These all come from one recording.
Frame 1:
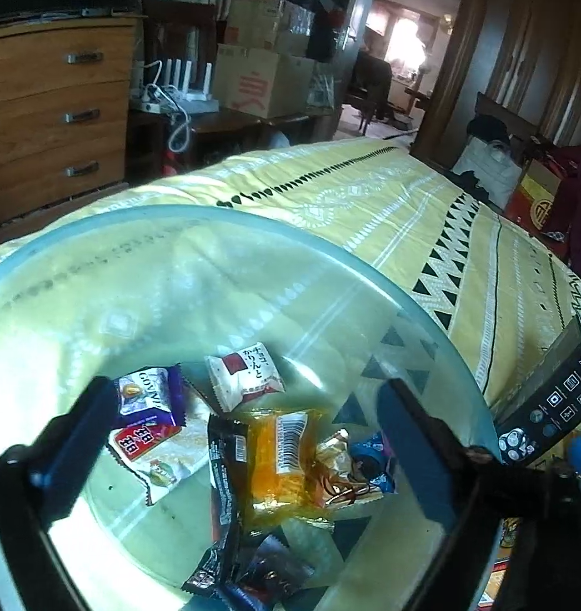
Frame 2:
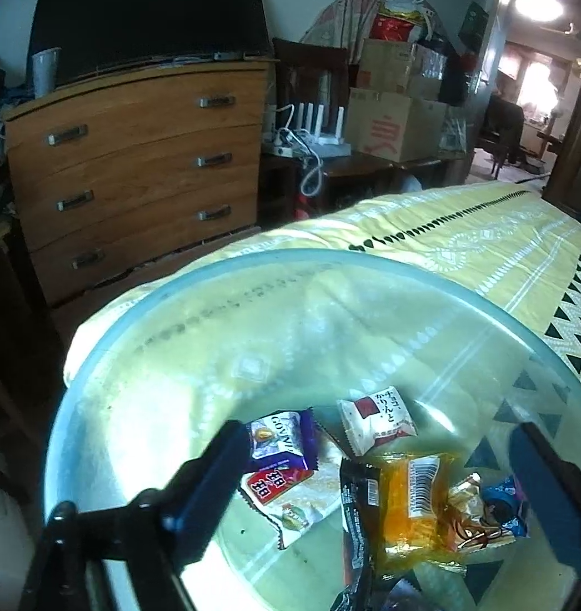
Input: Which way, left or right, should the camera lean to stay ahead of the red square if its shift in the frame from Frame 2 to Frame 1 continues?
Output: left
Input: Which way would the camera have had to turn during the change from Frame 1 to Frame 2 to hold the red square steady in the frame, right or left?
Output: right
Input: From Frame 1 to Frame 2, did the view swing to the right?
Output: no
